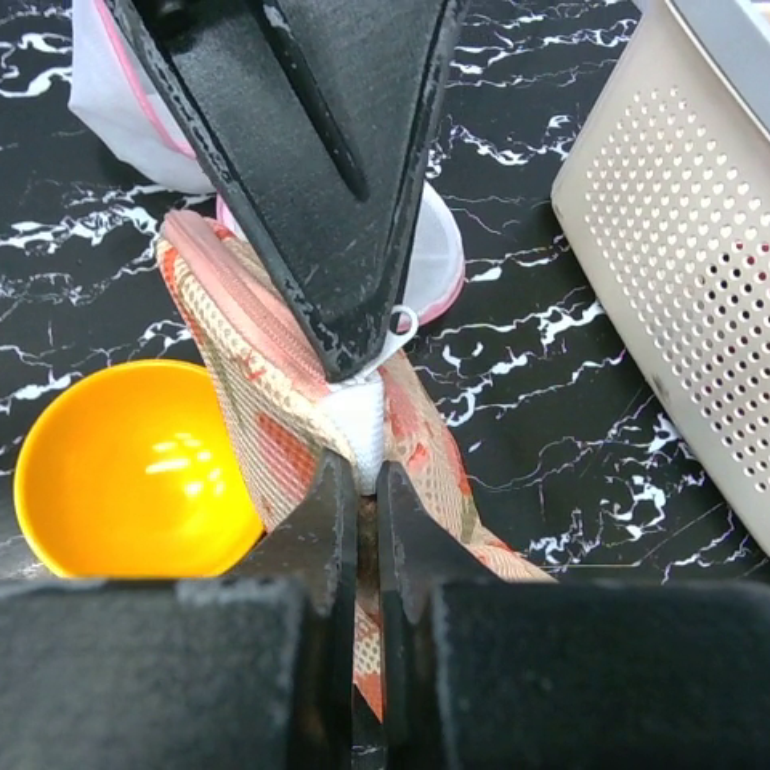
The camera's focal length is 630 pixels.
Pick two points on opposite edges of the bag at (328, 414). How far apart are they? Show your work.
Real span ~ 5.7 cm
Endpoints: (243, 470), (409, 363)
Span in pixels = sqrt((409 - 243)**2 + (470 - 363)**2) = 197 px
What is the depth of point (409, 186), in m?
0.123
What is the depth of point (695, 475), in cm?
40.2
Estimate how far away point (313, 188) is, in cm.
12.0
